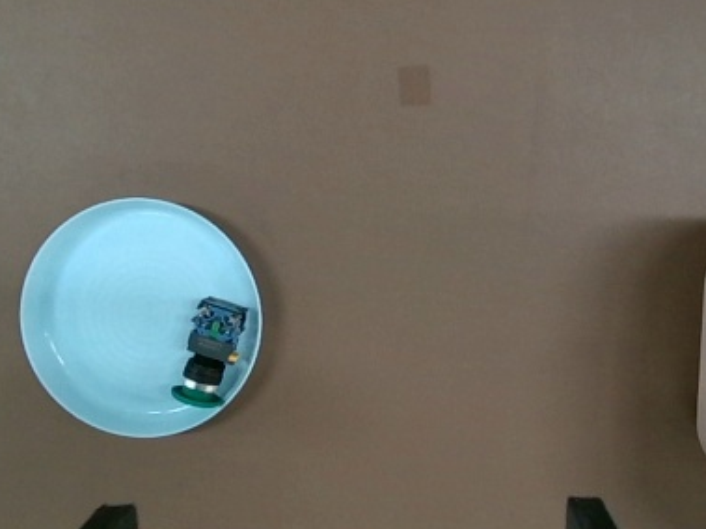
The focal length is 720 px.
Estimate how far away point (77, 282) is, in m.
0.56
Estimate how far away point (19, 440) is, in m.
0.57
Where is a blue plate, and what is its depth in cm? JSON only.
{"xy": [122, 274], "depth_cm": 56.0}
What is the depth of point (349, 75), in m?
0.55
